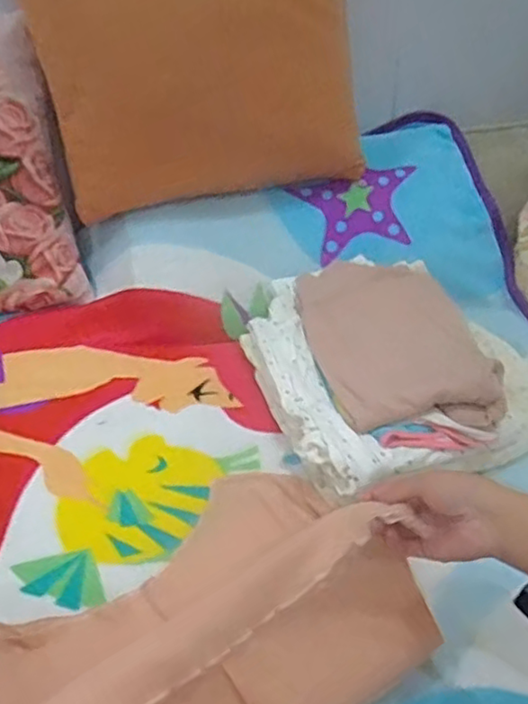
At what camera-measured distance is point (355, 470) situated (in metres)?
0.66

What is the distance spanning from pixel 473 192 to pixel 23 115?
0.60m

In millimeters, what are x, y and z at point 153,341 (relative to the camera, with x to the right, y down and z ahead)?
(-148, -12, 907)

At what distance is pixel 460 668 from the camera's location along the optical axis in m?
0.58

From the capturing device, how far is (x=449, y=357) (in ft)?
2.44

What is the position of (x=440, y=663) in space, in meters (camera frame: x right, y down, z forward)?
(0.168, 0.298, 0.585)

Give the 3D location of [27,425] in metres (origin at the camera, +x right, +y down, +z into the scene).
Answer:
(-0.282, 0.092, 0.809)

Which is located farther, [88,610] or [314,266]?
[314,266]

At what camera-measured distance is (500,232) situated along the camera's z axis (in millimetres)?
923

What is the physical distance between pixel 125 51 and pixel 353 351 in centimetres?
43.2

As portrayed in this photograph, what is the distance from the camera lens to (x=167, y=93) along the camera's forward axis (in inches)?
32.08

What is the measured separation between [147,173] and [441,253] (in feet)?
1.35

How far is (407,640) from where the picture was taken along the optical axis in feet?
1.79

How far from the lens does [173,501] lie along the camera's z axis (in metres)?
0.72

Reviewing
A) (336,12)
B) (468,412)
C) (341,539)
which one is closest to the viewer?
(341,539)

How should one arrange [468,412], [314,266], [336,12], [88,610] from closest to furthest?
1. [88,610]
2. [468,412]
3. [336,12]
4. [314,266]

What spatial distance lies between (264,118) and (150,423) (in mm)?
404

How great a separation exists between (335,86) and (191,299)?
33.0cm

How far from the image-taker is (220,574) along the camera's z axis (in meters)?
0.66

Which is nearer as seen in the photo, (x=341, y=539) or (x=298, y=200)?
(x=341, y=539)

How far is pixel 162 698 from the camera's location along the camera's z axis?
0.43 meters

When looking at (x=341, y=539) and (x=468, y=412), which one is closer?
(x=341, y=539)

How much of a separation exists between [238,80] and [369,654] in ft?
2.13
